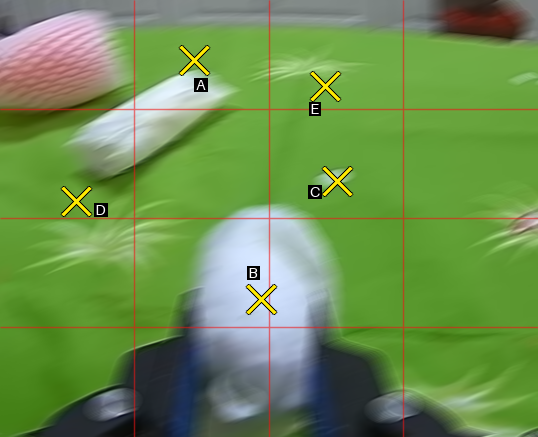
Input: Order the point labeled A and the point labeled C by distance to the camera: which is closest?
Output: the point labeled C
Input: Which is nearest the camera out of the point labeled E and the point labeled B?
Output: the point labeled B
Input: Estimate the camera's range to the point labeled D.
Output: about 26.1cm
